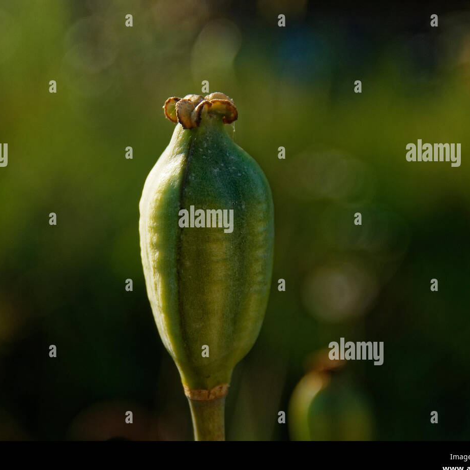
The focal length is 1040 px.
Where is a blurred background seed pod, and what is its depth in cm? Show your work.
Location: (329, 406)
Endpoints: (296, 385), (373, 435)
Apparent size = sqrt((373 - 296)**2 + (435 - 385)**2) = 92 px
Physical size ~ 1.7 cm
Depth = focal length * physical size / apparent size = 1040 * 1.7 / 92 = 19.2 cm
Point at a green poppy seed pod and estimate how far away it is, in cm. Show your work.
Location: (205, 251)
Endpoints: (203, 98), (210, 437)
Apparent size = sqrt((210 - 203)**2 + (437 - 98)**2) = 339 px
Physical size ~ 5.3 cm
Depth = focal length * physical size / apparent size = 1040 * 5.3 / 339 = 16.3 cm
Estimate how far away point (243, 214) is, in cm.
15.8
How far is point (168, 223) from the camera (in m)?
0.158
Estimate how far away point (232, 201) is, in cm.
15.7
